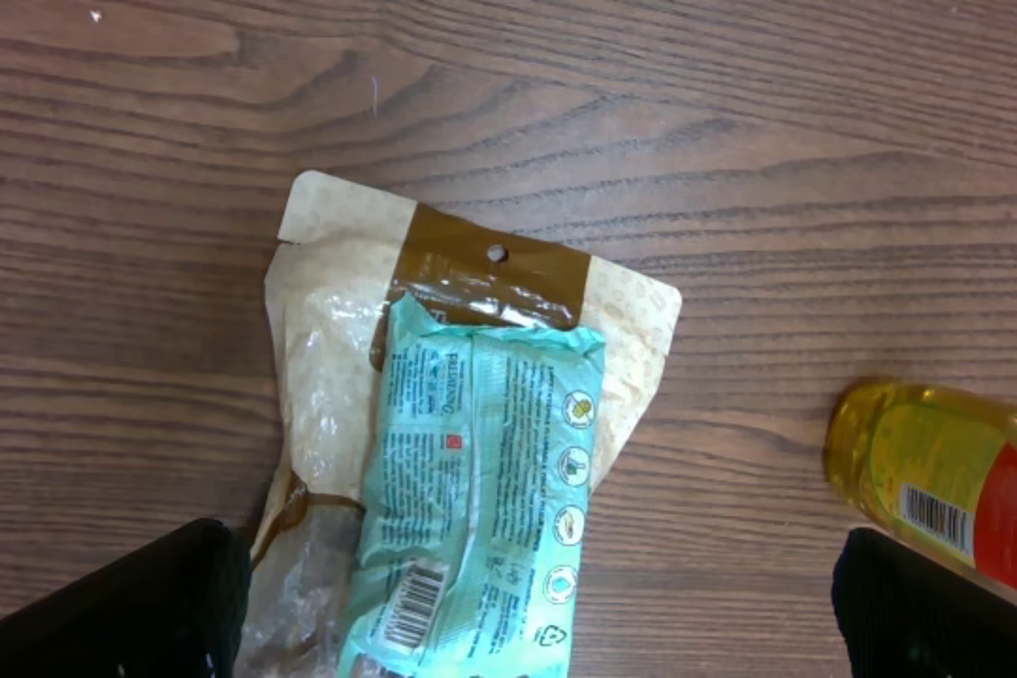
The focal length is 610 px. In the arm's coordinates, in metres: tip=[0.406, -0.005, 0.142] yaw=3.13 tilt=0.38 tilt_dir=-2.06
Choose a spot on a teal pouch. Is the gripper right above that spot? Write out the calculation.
Teal pouch: at (486, 407)
Where the gripper would land: (471, 404)
Offset right in the picture ≈ 0.005 m
Offset up in the picture ≈ -0.002 m
Picture right, in the arm's axes = (cos(yaw), sin(yaw)) = (cos(3.13), sin(3.13)) = (-1.000, 0.012)
Picture up, in the arm's axes = (-sin(yaw), cos(yaw)) = (-0.012, -1.000)
Move = offset right × picture right + offset up × picture up = 0.005 × (-1.000, 0.012) + (-0.002) × (-0.012, -1.000) = (-0.005, 0.002) m
New position = tip + move = (0.406, -0.005) + (-0.005, 0.002) = (0.401, -0.003) m
Distance to move = √((-0.005)² + 0.002²) = 0.005 m
Lined up (within 0.02 m)? 0.005 < 0.02, so yes
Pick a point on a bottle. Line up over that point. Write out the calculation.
Bottle: at (993, 498)
Where the gripper would land: (471, 404)
Offset right in the picture ≈ 0.169 m
Offset up in the picture ≈ -0.031 m
Picture right, in the arm's axes = (cos(yaw), sin(yaw)) = (cos(3.13), sin(3.13)) = (-1.000, 0.012)
Picture up, in the arm's axes = (-sin(yaw), cos(yaw)) = (-0.012, -1.000)
Move = offset right × picture right + offset up × picture up = 0.169 × (-1.000, 0.012) + (-0.031) × (-0.012, -1.000) = (-0.169, 0.033) m
New position = tip + move = (0.406, -0.005) + (-0.169, 0.033) = (0.237, 0.028) m
Distance to move = √((-0.169)² + 0.033²) = 0.172 m
Lined up before moving (within 0.02 m)? 0.172 ≥ 0.02, so no
